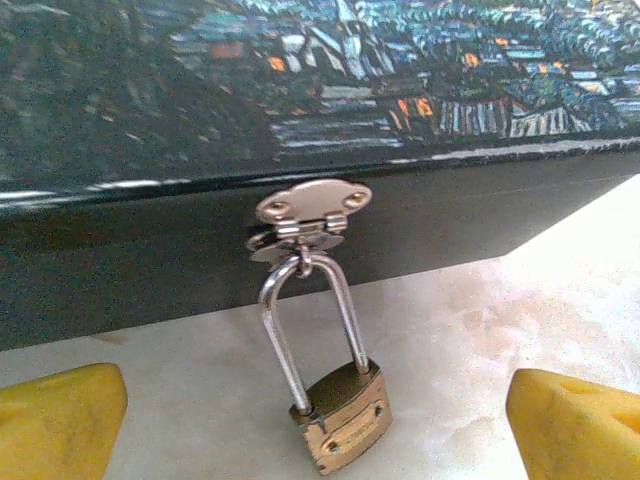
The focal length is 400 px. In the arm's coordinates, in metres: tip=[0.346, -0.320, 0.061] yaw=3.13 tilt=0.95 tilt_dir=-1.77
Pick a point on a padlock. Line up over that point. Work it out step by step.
Padlock: pixel (344, 418)
Where the gripper would land: (298, 394)
Error right in the image ≈ 0.014 m
Error up in the image ≈ -0.006 m
Image right, in the arm's axes = (cos(yaw), sin(yaw)) = (cos(3.13), sin(3.13)) = (-1.000, 0.012)
Image up, in the arm's axes = (-sin(yaw), cos(yaw)) = (-0.012, -1.000)
Move = error right · image right + error up · image up = 0.014 · (-1.000, 0.012) + (-0.006) · (-0.012, -1.000) = (-0.014, 0.006) m
Target = tip + move = (0.346, -0.320) + (-0.014, 0.006) = (0.332, -0.314) m
Length of the move = √((-0.014)² + 0.006²) = 0.015 m
Lined up before the move (within 0.02 m)? 0.015 < 0.02, so yes
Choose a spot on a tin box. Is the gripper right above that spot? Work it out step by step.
Tin box: pixel (300, 90)
Where the gripper would land: (298, 394)
Error right in the image ≈ -0.016 m
Error up in the image ≈ 0.050 m
Image right, in the arm's axes = (cos(yaw), sin(yaw)) = (cos(3.13), sin(3.13)) = (-1.000, 0.012)
Image up, in the arm's axes = (-sin(yaw), cos(yaw)) = (-0.012, -1.000)
Move = error right · image right + error up · image up = -0.016 · (-1.000, 0.012) + 0.050 · (-0.012, -1.000) = (0.015, -0.050) m
Target = tip + move = (0.346, -0.320) + (0.015, -0.050) = (0.361, -0.370) m
Length of the move = √(0.015² + (-0.050)²) = 0.052 m
Lined up (within 0.02 m)? 0.052 ≥ 0.02, so no
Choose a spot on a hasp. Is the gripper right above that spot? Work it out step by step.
Hasp: pixel (310, 205)
Where the gripper would land: (298, 394)
Error right in the image ≈ -0.010 m (measured in the arm's xy plane; from this camera angle, the point appears right of the landing spot)
Error up in the image ≈ 0.029 m
Image right, in the arm's axes = (cos(yaw), sin(yaw)) = (cos(3.13), sin(3.13)) = (-1.000, 0.012)
Image up, in the arm's axes = (-sin(yaw), cos(yaw)) = (-0.012, -1.000)
Move = error right · image right + error up · image up = -0.010 · (-1.000, 0.012) + 0.029 · (-0.012, -1.000) = (0.010, -0.029) m
Target = tip + move = (0.346, -0.320) + (0.010, -0.029) = (0.356, -0.349) m
Length of the move = √(0.010² + (-0.029)²) = 0.031 m
Lined up (within 0.02 m)? 0.031 ≥ 0.02, so no
